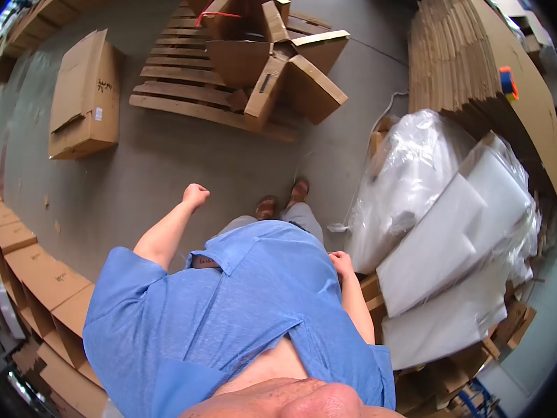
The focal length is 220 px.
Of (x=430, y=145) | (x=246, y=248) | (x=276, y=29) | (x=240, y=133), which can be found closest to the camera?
(x=246, y=248)

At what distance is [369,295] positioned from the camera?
1043 mm

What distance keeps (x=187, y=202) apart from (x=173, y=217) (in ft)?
0.303

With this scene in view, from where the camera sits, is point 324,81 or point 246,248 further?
point 324,81

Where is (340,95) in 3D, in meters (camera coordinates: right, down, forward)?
(0.268, -0.478, 0.791)

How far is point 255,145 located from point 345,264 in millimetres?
952

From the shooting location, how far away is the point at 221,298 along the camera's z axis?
22.4cm

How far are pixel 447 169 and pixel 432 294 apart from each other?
22.60 inches

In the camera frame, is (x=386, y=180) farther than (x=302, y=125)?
No

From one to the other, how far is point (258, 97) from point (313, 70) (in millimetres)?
274

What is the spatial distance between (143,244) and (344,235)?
1.365 metres

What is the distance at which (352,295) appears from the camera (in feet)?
1.793

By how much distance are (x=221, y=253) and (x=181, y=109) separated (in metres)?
1.238

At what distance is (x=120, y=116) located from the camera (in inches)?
47.58

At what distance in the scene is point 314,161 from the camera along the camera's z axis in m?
1.422

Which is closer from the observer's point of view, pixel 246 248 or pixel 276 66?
pixel 246 248

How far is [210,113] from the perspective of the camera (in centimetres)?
119.2

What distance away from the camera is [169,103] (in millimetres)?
1141

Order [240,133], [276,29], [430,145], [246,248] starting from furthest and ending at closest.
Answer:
[240,133], [430,145], [276,29], [246,248]

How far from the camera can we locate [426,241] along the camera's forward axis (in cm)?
71.7

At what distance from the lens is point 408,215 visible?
0.901 metres

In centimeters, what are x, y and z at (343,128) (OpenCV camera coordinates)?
(44.3, -54.4, 133.9)

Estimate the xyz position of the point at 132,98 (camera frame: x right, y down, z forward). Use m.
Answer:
(-1.055, -0.808, 1.139)
